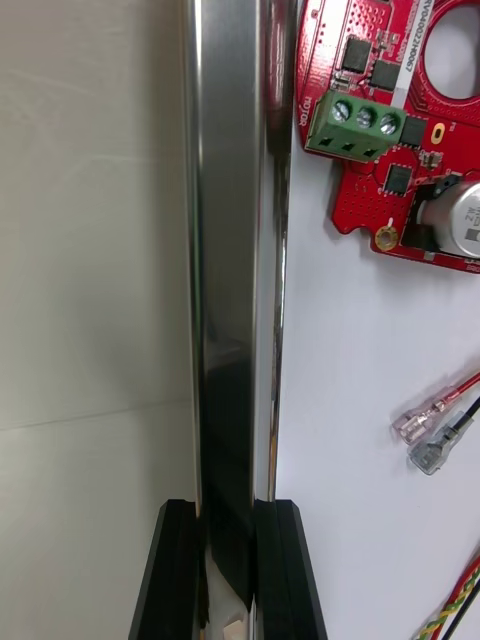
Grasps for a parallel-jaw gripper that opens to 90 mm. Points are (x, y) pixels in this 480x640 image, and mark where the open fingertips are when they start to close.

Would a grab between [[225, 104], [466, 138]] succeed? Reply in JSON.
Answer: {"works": true}

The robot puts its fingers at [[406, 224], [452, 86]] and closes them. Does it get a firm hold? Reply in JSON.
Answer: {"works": false, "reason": "misses"}

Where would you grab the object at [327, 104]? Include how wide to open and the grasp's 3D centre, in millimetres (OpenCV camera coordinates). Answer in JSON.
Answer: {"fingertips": [[333, 194], [370, 58]], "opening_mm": 35, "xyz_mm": [32, -52, 106]}

